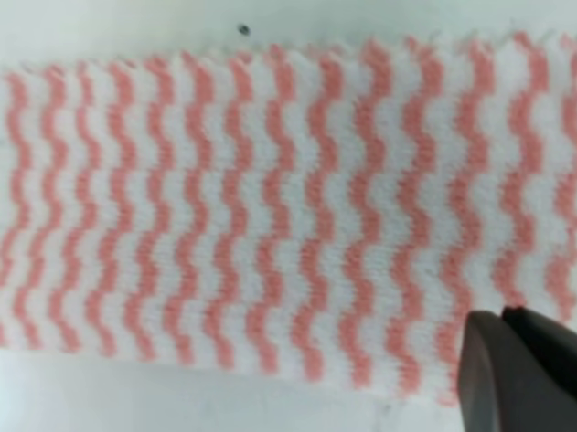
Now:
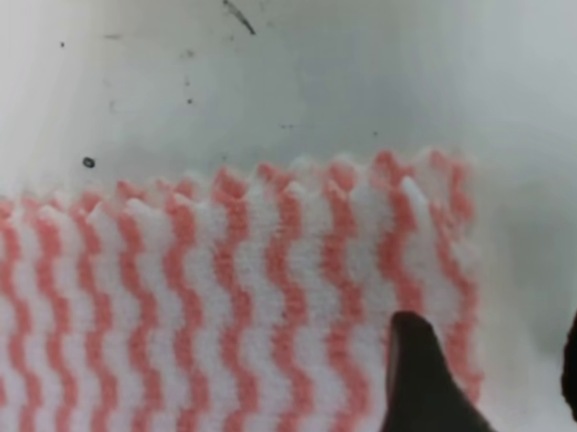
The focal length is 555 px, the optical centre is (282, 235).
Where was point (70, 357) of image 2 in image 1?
[207, 191]
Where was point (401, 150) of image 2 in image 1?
[536, 30]
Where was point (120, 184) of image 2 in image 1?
[273, 46]
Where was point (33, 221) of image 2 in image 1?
[191, 69]
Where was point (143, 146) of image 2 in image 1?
[301, 15]
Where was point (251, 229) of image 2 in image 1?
[394, 88]
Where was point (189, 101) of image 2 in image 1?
out of view
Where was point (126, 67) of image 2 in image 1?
out of view
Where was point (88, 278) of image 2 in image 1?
[235, 122]
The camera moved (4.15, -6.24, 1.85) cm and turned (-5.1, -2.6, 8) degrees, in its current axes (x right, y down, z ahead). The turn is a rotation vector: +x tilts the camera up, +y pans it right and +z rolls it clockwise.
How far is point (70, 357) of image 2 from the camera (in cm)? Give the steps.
Match in image 1: (207, 191)
Lens distortion: small
Without the rotation = (207, 191) rotated by (5.1, 2.6, -8) degrees = (223, 151)
Shift in y = 151 - 357 = -206 px
Pixels from centre = 151 - 235 = -84 px
Depth = (focal length * move down - pixels from centre * move ahead) / shift = (555 * (-6.24) - (-84) * 1.85) / (-206) = (-3463.2 - (-155.4)) / (-206) = -3307.8 / (-206) = 16.1 cm
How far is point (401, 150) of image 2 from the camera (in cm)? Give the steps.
Match in image 1: (536, 30)
Lens distortion: small
Without the rotation = (536, 30) rotated by (5.1, 2.6, -8) degrees = (542, -71)
Shift in y = -71 - 150 = -221 px
Pixels from centre = -71 - 235 = -306 px
Depth = (focal length * move down - pixels from centre * move ahead) / shift = (555 * (-6.24) - (-306) * 1.85) / (-221) = (-3463.2 - (-566.1)) / (-221) = -2897.1 / (-221) = 13.1 cm
